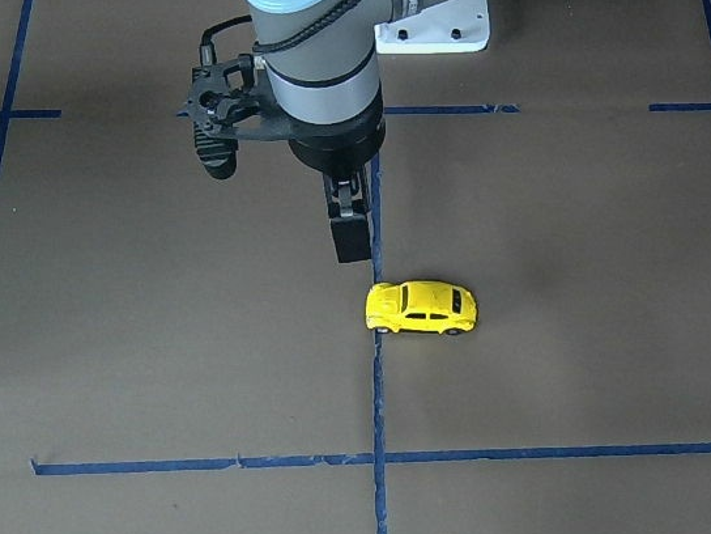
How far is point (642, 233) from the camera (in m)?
0.946
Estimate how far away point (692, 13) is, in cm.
106.7
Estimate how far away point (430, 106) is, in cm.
100.4
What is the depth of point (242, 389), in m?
0.857
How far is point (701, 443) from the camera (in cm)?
85.1
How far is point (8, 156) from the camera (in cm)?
95.4
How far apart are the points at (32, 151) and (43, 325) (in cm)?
20.9
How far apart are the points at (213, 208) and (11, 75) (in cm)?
29.0
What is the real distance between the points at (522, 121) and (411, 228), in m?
0.187
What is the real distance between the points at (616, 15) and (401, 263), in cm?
42.2
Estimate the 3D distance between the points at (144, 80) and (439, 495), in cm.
57.5
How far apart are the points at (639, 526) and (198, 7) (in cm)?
75.7
